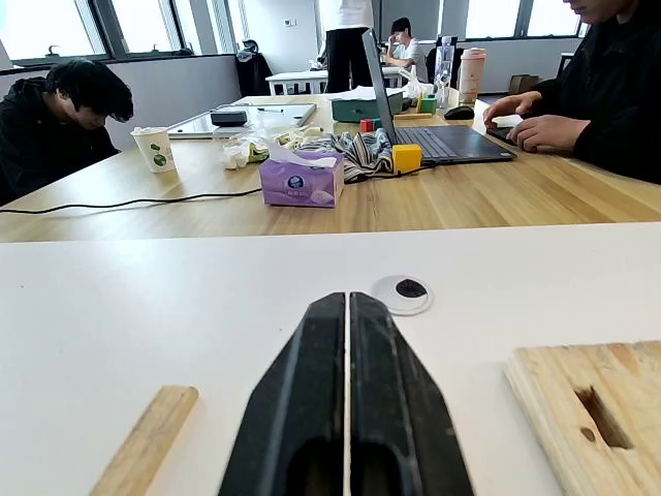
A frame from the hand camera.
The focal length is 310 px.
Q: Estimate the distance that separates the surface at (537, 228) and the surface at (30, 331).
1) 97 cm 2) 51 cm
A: 2)
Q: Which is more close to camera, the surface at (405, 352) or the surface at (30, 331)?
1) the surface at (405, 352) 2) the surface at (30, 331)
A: 1)
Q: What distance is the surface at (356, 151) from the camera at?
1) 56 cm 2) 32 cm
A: 1)
